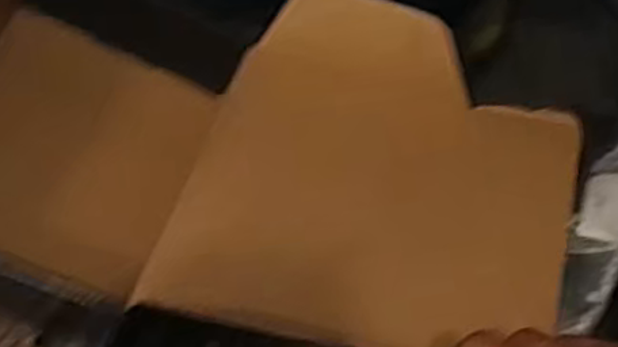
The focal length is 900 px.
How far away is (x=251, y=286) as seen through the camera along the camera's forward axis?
0.55 meters

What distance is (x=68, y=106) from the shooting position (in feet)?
2.10

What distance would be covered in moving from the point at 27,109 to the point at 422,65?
0.864ft

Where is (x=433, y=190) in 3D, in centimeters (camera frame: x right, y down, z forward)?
(8.1, 1.1, 58.2)

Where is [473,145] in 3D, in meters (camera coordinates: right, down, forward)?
(0.109, -0.018, 0.587)

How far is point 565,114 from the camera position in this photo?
58.0cm

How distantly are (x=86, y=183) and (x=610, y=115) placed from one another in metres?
0.36

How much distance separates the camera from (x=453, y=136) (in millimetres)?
589

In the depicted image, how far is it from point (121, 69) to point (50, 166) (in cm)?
8.2

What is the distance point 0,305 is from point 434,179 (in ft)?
0.90

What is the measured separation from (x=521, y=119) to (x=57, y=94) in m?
0.31

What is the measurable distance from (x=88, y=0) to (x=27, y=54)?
113 mm

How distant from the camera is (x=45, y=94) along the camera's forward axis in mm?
633

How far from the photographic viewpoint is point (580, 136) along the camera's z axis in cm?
57.3

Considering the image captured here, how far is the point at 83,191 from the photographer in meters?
0.63

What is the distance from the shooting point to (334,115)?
59.3cm

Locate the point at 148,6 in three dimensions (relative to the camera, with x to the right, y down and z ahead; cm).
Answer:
(-12.8, -13.7, 75.2)

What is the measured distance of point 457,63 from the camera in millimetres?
586
